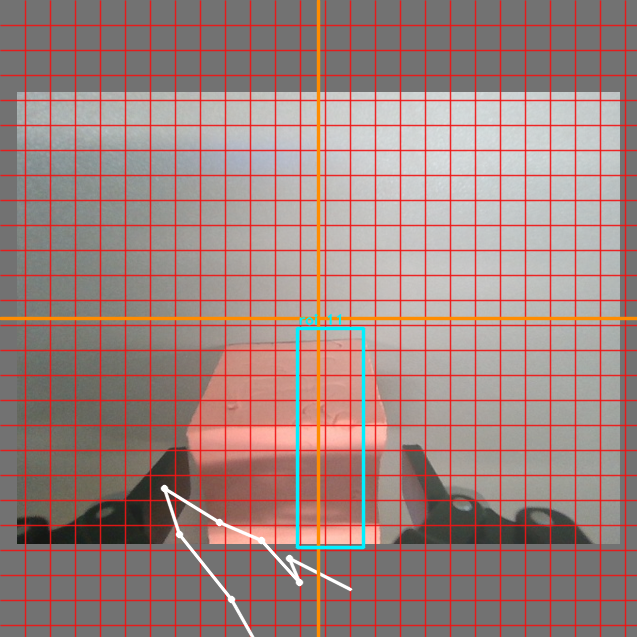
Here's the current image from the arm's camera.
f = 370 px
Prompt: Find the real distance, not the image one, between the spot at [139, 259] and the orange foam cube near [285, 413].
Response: 9.0 cm.

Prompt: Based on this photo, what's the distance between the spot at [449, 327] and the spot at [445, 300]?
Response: 1.4 cm.

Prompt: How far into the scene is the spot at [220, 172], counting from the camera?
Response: 13.7 cm.

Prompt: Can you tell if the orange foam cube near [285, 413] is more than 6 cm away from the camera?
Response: Yes.

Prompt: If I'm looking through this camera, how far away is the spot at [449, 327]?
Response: 16.4 cm.

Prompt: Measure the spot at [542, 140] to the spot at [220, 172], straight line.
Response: 12.2 cm.

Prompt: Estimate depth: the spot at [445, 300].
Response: 15.9 cm.

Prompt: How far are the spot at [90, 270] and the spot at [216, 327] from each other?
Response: 5.6 cm.

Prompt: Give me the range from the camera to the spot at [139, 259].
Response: 14.8 cm.

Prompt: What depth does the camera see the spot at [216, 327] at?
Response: 16.0 cm.

